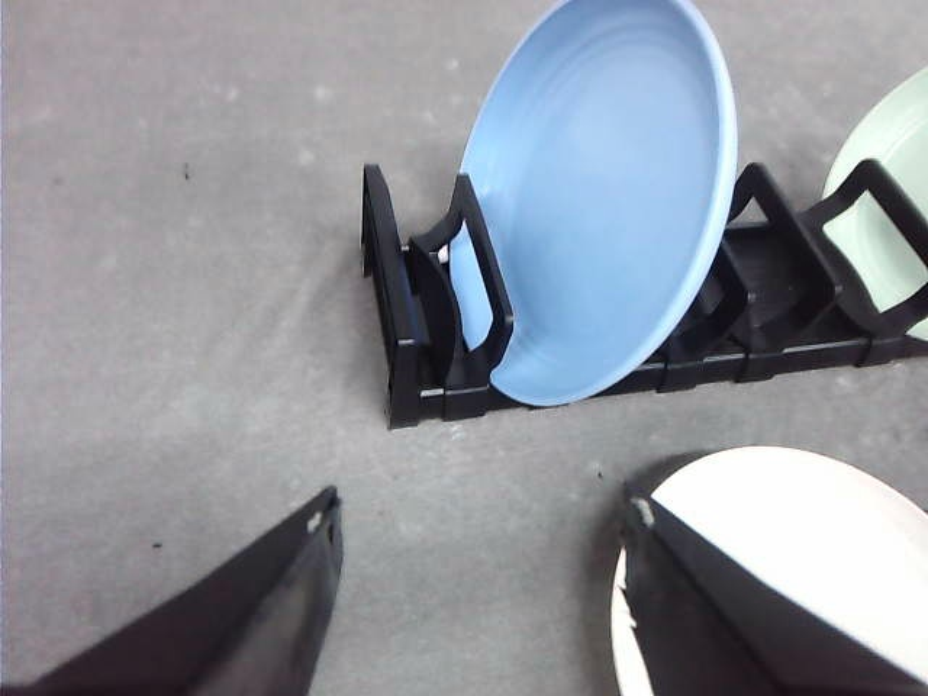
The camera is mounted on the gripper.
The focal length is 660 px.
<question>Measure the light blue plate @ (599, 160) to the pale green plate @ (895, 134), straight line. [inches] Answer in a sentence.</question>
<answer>Between the light blue plate @ (599, 160) and the pale green plate @ (895, 134), the distance is 10.2 in.</answer>
